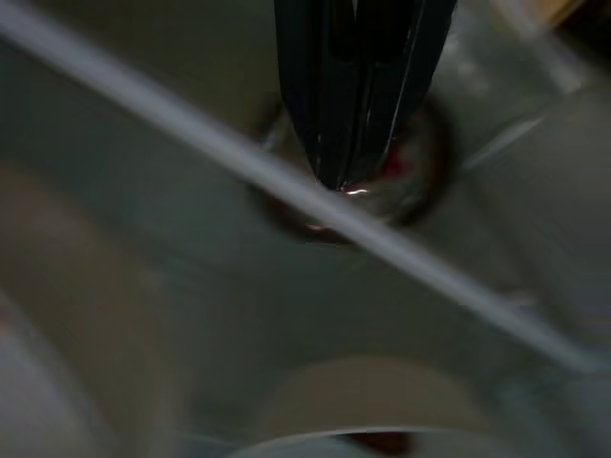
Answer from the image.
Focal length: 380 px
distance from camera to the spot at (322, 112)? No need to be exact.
0.08 m, roughly.
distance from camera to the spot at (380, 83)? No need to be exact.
0.07 m, roughly.
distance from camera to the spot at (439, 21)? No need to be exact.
0.06 m, roughly.
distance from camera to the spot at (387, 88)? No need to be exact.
0.07 m, roughly.
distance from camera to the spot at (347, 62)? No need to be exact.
0.07 m, roughly.
